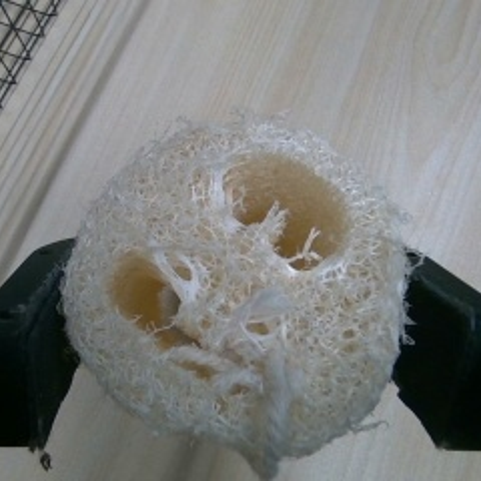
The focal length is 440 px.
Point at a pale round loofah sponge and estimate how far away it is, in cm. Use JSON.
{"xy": [235, 283], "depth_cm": 7.0}
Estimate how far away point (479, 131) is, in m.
0.185
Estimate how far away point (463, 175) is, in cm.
18.1
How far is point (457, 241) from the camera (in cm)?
17.5
